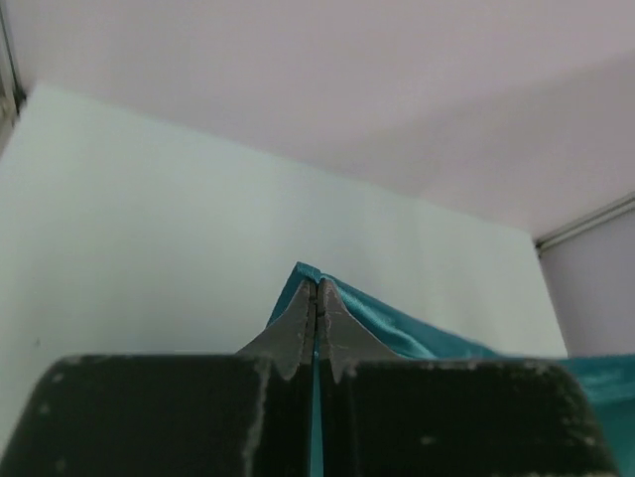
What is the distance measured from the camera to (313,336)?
0.299ft

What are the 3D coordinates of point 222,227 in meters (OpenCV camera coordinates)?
(-0.152, -0.019, 0.615)

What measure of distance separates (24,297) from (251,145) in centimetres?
40.8

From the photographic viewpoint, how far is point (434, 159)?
29.02 inches

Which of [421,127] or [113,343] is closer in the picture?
[113,343]

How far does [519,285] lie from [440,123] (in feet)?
1.55

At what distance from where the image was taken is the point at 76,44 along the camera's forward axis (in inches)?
20.59

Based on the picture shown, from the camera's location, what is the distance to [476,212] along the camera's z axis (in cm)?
90.0

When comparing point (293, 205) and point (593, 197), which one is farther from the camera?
point (593, 197)

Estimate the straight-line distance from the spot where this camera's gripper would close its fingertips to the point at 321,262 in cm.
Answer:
52.3

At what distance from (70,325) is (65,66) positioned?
0.37 metres

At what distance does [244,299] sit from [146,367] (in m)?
0.56

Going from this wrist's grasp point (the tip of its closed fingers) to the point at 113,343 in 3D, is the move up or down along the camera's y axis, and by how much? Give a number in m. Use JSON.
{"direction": "down", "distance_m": 0.112}

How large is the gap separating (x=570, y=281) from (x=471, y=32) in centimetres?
73.0

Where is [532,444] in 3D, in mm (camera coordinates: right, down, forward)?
(16, 16, 29)

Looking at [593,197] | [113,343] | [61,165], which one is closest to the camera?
[113,343]

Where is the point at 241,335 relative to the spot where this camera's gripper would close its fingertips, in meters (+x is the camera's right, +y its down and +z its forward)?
(-0.108, 0.120, 0.402)

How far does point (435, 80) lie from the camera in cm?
58.6

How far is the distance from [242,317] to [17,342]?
26.5 centimetres

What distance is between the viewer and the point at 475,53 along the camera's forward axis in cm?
54.6

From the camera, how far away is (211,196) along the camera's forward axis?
631 millimetres

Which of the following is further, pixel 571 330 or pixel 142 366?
pixel 571 330

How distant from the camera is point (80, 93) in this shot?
59.3 cm

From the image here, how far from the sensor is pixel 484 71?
571 millimetres

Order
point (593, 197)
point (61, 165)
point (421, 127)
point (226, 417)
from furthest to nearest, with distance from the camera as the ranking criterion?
point (593, 197) → point (421, 127) → point (61, 165) → point (226, 417)

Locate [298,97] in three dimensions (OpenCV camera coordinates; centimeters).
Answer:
(-3.2, -22.2, 60.7)

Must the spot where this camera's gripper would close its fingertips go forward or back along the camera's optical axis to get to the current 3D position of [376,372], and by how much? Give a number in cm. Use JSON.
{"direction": "back", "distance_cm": 11.7}
